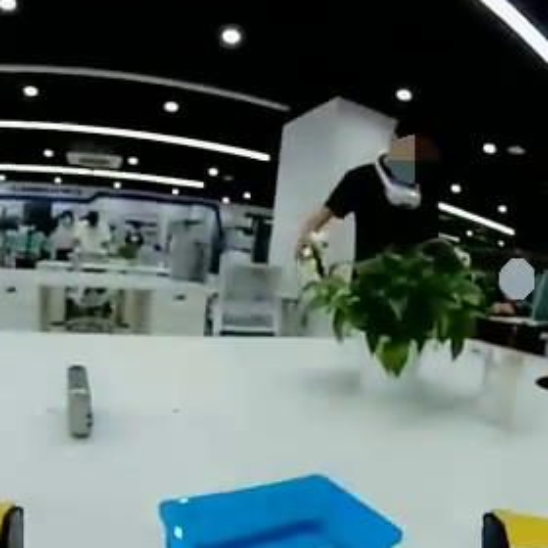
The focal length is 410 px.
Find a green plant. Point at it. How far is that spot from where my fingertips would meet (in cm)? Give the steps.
Where the fingertips would meet: pixel (269, 507), depth ≈ 11.6 cm
Green plant: pixel (415, 298), depth ≈ 73.1 cm
Ahead = object depth - fingertip depth = 73.1 - 11.6 = 61.5 cm
Right of the fingertips ≈ 29.0 cm
Down from the fingertips ≈ -8.8 cm
Total distance = sqrt(ahead^2 + right^2 + down^2) = sqrt(61.5^2 + 29.0^2 + (-8.8)^2) = 68.6 cm
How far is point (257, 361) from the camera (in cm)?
102.9
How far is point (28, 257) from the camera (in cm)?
481.8
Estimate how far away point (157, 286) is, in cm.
275.6
